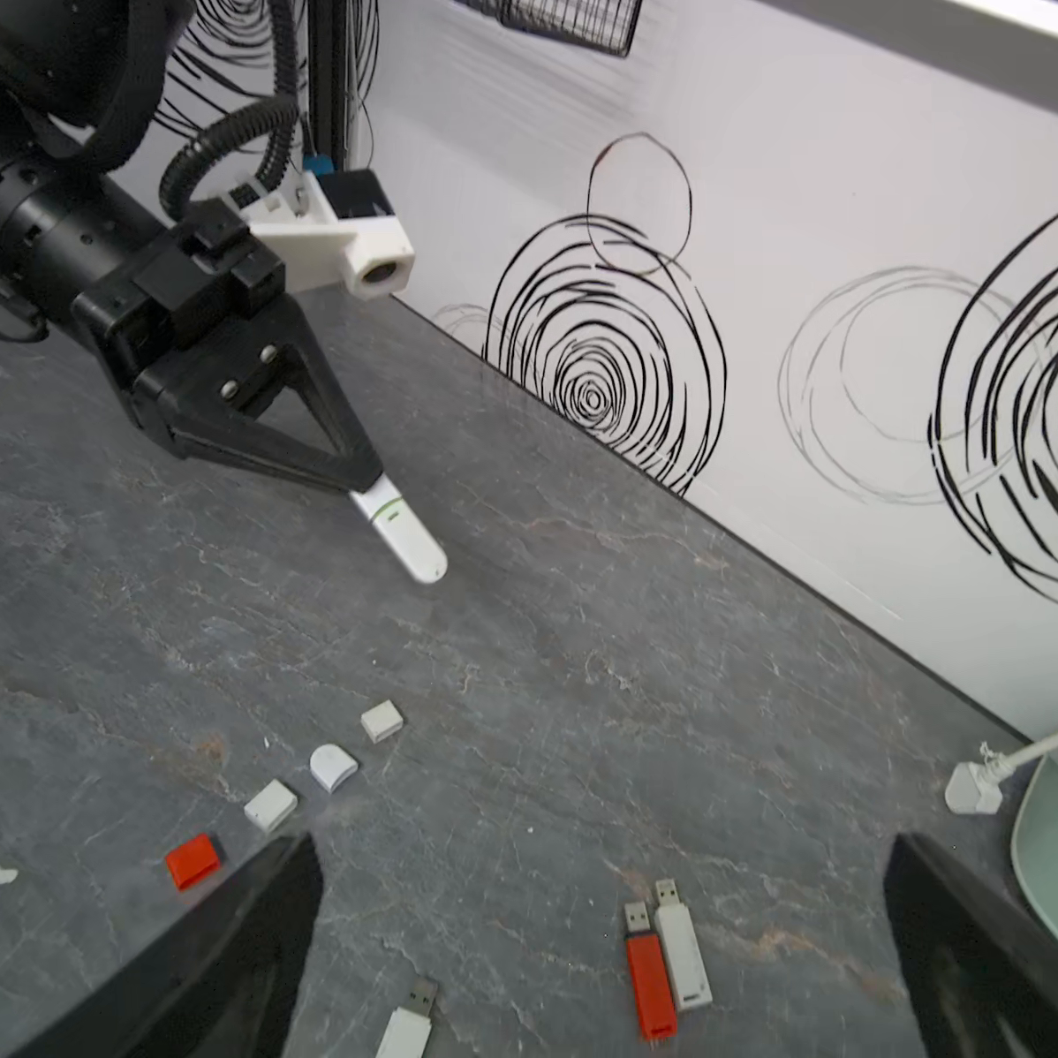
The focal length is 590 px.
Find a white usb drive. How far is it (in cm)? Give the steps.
Position in the image: (407, 540)
Edges: (370, 489), (438, 580)
Span in the image = √((438 - 370)² + (580 - 489)²) = 114 px
Real span ≈ 4.9 cm
Depth = focal length × real span / span in the image = 590 × 4.9 / 114 = 25.4 cm
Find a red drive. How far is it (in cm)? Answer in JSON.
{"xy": [648, 986], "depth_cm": 28.6}
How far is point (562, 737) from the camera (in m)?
0.378
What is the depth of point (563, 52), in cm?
57.2
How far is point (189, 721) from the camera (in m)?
0.318
